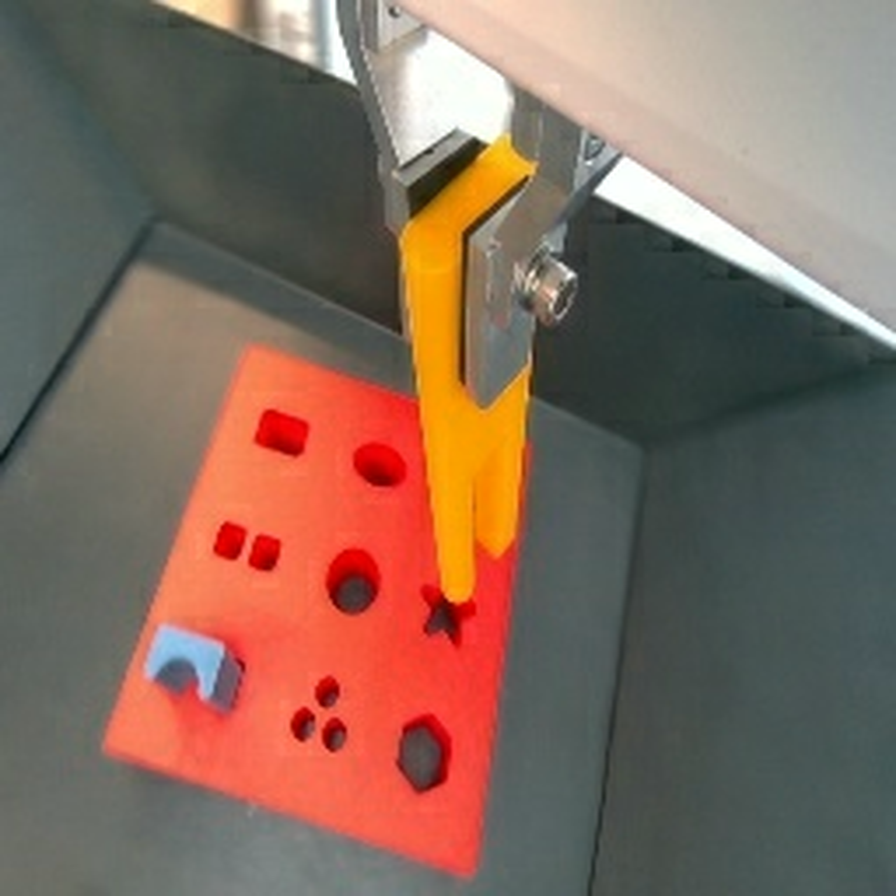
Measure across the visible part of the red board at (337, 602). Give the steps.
Real size ≈ 22.6 cm
Opposite edges: (177, 548), (501, 659)
Size in pixels = sqrt((501 - 177)^2 + (659 - 548)^2) = 342 px
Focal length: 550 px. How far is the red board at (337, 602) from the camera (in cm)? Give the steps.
Depth = focal length * real size / size in pixels = 550 * 22.6 / 342 = 36.3 cm
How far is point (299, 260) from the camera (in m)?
0.50
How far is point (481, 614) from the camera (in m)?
0.38
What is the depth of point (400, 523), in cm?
39.3
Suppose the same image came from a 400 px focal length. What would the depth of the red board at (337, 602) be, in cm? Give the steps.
Depth = focal length * real size / size in pixels = 400 * 22.6 / 342 = 26.4 cm
